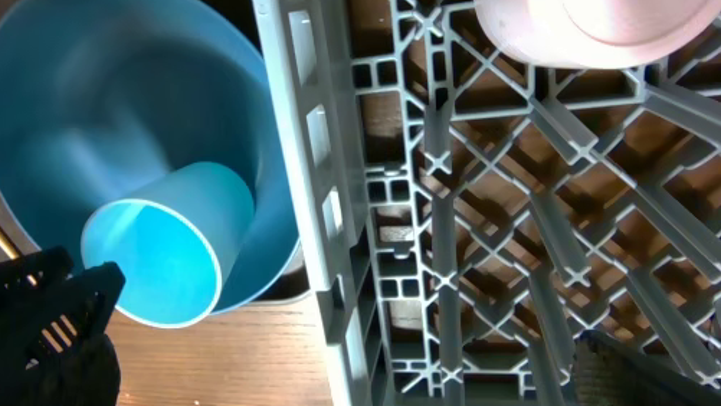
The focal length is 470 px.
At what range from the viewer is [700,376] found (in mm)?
210

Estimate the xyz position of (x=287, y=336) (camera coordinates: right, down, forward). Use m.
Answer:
(-0.056, 0.101, 0.352)

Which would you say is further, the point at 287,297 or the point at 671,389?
the point at 287,297

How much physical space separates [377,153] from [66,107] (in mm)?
200

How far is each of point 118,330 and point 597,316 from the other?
35.7 centimetres

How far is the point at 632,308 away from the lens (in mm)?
291

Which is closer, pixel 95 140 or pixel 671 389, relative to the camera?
pixel 671 389

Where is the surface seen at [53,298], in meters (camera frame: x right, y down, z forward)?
(-0.132, 0.041, 0.193)

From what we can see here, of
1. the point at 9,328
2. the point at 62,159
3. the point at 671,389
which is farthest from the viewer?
the point at 62,159

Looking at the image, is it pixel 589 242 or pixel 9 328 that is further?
pixel 589 242

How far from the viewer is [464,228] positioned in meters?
0.290

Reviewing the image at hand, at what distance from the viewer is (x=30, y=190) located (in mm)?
285

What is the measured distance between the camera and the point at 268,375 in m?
0.372

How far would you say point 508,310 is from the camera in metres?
0.295

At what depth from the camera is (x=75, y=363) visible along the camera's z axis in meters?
0.078

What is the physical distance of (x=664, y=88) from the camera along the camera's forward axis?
22.8 cm

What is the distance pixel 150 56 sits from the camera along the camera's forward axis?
27.3 centimetres

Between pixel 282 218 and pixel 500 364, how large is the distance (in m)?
0.173

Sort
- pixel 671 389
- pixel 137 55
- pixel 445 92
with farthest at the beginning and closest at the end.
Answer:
pixel 137 55 > pixel 445 92 > pixel 671 389

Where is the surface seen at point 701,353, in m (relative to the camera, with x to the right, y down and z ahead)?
(0.151, 0.067, 0.215)

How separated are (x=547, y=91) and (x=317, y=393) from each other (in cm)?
27.8

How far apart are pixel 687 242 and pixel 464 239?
0.116m

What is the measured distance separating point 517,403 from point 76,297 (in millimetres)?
275
